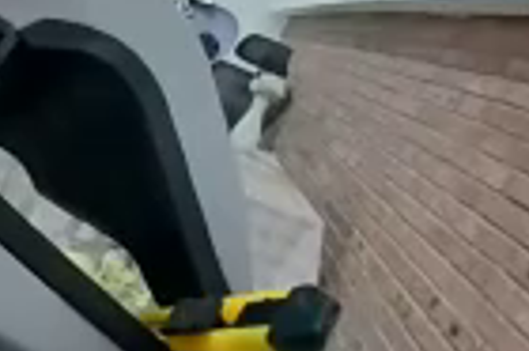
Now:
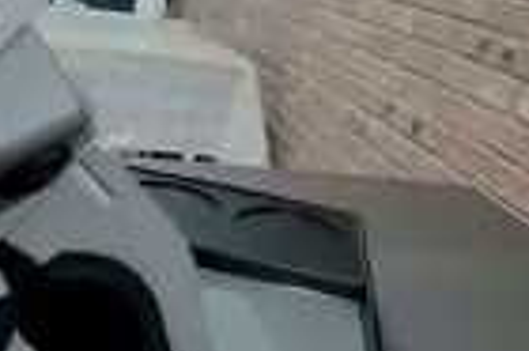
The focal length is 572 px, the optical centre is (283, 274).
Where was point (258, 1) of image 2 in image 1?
[344, 159]
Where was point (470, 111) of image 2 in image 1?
[506, 332]
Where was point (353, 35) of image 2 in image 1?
[420, 223]
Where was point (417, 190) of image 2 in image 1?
out of view
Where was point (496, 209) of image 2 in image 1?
out of view
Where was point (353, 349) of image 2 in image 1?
out of view
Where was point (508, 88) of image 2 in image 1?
out of view
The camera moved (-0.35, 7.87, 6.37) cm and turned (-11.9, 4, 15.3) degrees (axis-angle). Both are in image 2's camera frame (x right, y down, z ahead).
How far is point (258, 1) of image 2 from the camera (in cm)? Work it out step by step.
In image 1: (344, 159)
Lens distortion: too large to triangulate
Estimated depth ≈ 178.1 cm
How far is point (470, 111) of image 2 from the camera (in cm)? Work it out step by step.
In image 1: (506, 332)
Lens distortion: too large to triangulate
Estimated depth ≈ 92.1 cm
